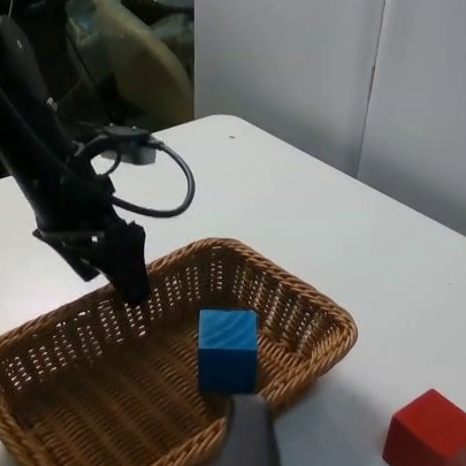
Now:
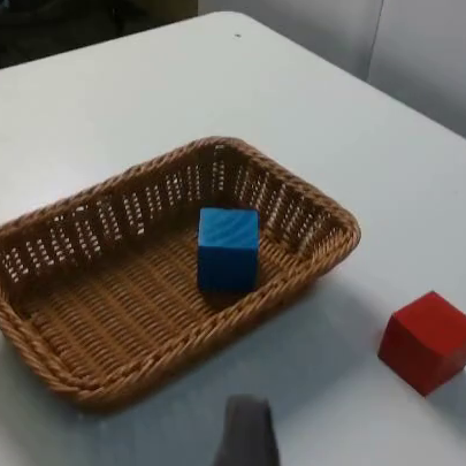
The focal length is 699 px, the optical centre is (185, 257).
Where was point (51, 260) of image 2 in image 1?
[53, 366]
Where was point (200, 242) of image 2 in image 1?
[200, 344]
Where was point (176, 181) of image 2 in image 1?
[175, 282]
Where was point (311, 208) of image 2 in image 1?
[308, 307]
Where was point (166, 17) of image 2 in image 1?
[164, 117]
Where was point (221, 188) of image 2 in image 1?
[220, 287]
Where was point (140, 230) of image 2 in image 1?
[142, 332]
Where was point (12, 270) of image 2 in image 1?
[15, 379]
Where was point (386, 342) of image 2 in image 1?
[389, 443]
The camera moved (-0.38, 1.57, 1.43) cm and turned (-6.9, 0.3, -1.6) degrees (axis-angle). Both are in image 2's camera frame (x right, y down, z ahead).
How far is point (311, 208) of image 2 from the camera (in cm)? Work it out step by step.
Same point in image 1: (308, 307)
Lens distortion: small
Corrected for the turn = (308, 307) rotated by (6.9, -0.3, 1.6) degrees = (304, 226)
Shift in y = 226 - 208 = 18 px
Pixels from centre = 226 - 257 = -31 px
Depth = (focal length * move down - pixels from centre * move ahead) / shift = (699 * 1.57 - (-31) * 1.43) / 18 = (1097.43 - (-44.33)) / 18 = 1141.76 / 18 = 63.4 cm
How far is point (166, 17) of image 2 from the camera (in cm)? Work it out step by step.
Same point in image 1: (164, 117)
Lens distortion: small
Corrected for the turn = (164, 117) rotated by (6.9, -0.3, 1.6) degrees = (165, 26)
Shift in y = 26 - 17 = 9 px, too small to triangulate
Depth ~ 208.2 cm
